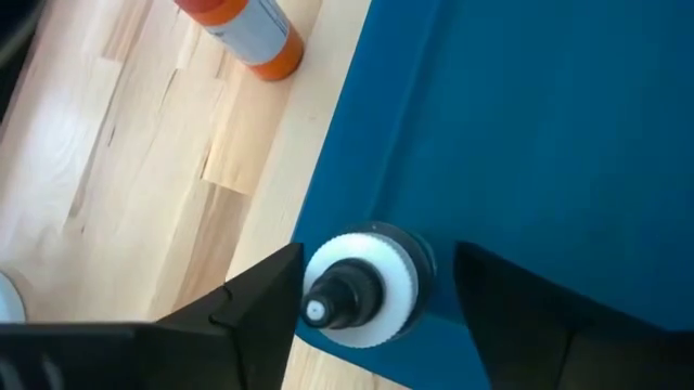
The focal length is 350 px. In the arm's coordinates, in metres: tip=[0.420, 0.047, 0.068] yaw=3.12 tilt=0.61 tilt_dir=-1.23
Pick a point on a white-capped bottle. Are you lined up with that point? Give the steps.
White-capped bottle: pixel (358, 286)
Going straight down, the gripper lands at: (381, 259)
Offset right in the picture: about 0.000 m
Offset up in the picture: about -0.007 m
Picture right, in the arm's axes = (cos(yaw), sin(yaw)) = (cos(3.12), sin(3.12)) = (-1.000, 0.022)
Picture up, in the arm's axes = (-sin(yaw), cos(yaw)) = (-0.022, -1.000)
Move = offset right * picture right + offset up * picture up = 0.000 * (-1.000, 0.022) + (-0.007) * (-0.022, -1.000) = (0.000, 0.007) m
Target = tip + move = (0.420, 0.047) + (0.000, 0.007) = (0.420, 0.054) m
Distance to move = sqrt(0.000^2 + 0.007^2) = 0.007 m
Lined up (within 0.02 m)? 0.007 < 0.02, so yes
